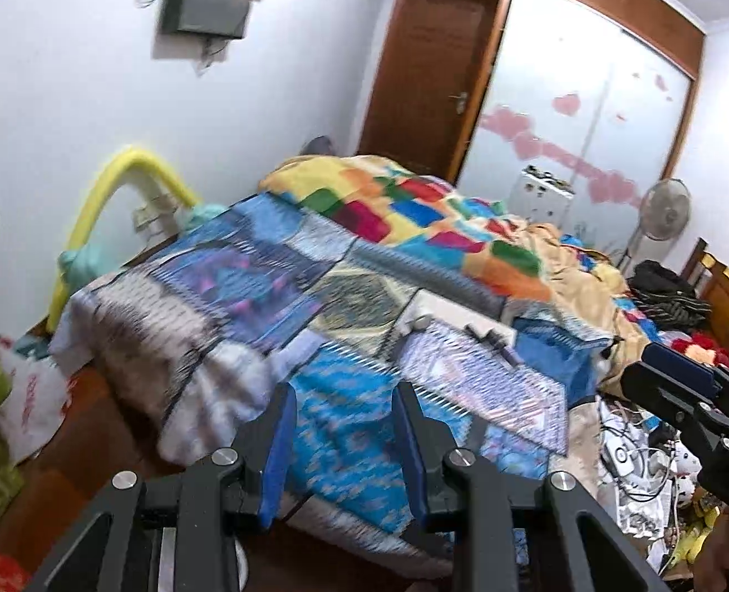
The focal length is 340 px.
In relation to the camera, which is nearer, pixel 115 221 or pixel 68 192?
pixel 68 192

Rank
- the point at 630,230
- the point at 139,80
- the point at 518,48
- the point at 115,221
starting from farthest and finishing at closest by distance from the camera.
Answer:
the point at 630,230 → the point at 518,48 → the point at 115,221 → the point at 139,80

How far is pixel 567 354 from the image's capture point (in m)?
0.672

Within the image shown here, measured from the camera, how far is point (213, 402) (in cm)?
40.3

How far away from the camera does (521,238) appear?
121.4 centimetres

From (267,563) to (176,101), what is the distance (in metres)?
1.500

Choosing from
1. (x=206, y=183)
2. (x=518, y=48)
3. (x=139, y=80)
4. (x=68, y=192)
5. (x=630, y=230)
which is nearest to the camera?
(x=68, y=192)

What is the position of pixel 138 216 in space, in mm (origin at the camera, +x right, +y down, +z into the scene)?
(-861, -316, 1081)

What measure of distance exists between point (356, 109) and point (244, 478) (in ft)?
10.524

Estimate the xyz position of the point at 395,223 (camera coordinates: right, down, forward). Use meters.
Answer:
(0.083, -0.193, 0.900)

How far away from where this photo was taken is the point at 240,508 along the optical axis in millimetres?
62

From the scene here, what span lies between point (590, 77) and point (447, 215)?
1.809 meters

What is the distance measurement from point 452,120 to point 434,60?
1.855ft

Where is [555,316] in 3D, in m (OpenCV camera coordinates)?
(0.440, 0.043, 0.700)

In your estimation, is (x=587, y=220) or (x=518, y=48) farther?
(x=587, y=220)

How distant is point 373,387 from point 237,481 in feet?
1.308

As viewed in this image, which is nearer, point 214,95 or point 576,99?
point 214,95

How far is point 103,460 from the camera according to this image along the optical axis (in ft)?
1.964

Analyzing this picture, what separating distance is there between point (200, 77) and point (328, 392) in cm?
132.5

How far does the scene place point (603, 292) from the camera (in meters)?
0.855

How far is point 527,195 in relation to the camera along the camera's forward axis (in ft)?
5.932

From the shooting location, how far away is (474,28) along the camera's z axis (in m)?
2.077

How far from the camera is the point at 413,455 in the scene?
0.262 feet
